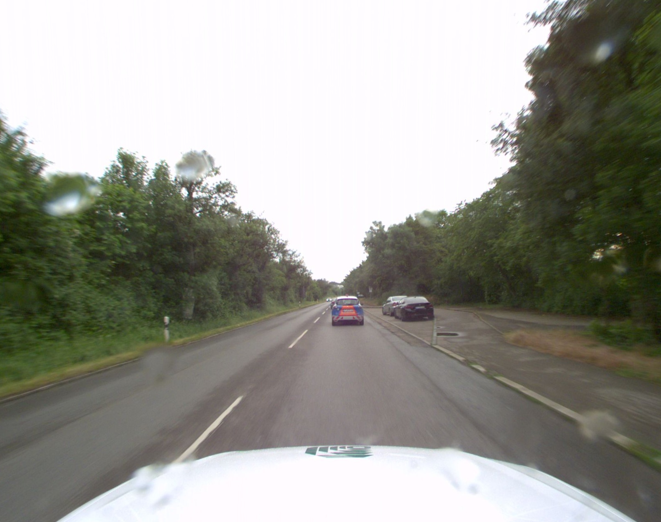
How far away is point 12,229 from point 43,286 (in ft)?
6.54

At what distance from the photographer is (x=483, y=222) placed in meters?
32.5

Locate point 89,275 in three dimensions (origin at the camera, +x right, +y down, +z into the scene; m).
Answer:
(-10.16, 0.63, 16.92)

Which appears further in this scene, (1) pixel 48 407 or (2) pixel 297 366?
(2) pixel 297 366

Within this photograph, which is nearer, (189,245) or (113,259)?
(113,259)

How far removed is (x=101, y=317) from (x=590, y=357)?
16.4 m

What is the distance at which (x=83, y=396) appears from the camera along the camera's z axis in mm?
6978

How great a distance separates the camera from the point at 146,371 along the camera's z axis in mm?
9402

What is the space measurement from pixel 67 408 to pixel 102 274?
45.4 ft

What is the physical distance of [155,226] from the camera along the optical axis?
21.9 m

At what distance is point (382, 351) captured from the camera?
1088 cm

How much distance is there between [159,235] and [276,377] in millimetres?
16260

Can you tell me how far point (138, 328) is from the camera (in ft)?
58.6

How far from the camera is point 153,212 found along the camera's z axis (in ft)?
70.4

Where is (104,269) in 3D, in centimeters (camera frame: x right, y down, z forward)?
(-995, 42, 1769)

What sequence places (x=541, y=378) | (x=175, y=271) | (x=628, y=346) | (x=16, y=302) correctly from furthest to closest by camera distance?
(x=175, y=271), (x=16, y=302), (x=628, y=346), (x=541, y=378)

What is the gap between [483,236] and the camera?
3205 cm

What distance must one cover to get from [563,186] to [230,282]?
87.0ft

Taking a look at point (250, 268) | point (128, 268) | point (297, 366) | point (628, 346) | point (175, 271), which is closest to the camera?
point (297, 366)

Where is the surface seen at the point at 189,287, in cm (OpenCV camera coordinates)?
(-841, 162, 2382)

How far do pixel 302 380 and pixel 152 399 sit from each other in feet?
8.32

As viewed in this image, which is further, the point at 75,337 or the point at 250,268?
the point at 250,268

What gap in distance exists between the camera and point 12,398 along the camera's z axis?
22.8ft
